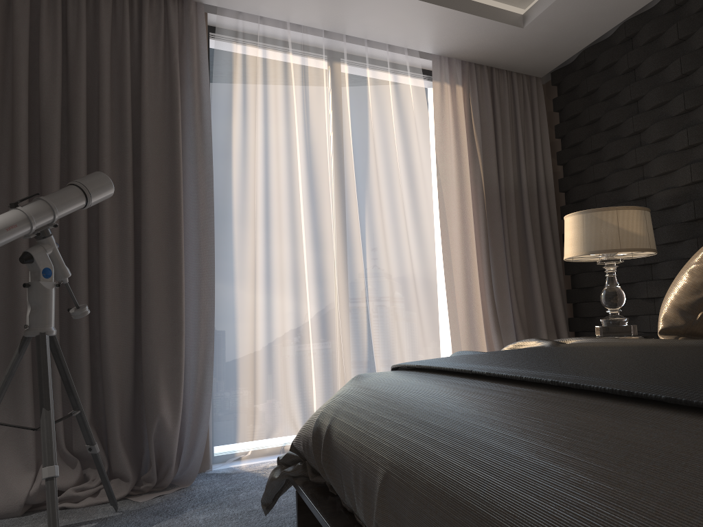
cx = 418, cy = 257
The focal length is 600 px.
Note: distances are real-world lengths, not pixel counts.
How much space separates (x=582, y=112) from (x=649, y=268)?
1.21 meters

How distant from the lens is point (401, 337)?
3749 millimetres

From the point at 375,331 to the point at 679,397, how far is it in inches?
116

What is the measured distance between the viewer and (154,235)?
2.94m

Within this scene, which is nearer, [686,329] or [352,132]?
[686,329]

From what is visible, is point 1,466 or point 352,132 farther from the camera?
point 352,132

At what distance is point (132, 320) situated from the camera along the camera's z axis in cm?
286

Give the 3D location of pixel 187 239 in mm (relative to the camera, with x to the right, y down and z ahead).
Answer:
(-1181, -94, 3099)

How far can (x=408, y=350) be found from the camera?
377 cm

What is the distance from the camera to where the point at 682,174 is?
10.8 feet

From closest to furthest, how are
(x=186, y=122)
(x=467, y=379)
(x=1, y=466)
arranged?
1. (x=467, y=379)
2. (x=1, y=466)
3. (x=186, y=122)

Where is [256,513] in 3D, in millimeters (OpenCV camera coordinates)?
(-638, 1010, 2381)

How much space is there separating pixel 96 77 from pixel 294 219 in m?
1.21

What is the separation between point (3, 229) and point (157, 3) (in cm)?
167

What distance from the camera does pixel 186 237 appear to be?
122 inches

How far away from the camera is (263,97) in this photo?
3.48 m

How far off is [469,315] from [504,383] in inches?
107

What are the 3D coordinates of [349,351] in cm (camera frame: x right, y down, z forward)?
(-41, 56, 360)

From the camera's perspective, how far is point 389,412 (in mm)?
1355

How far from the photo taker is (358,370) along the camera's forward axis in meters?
3.58

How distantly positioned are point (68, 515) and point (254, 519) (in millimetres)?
816

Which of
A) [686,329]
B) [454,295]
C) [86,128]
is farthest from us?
[454,295]

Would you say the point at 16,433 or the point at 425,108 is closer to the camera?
the point at 16,433
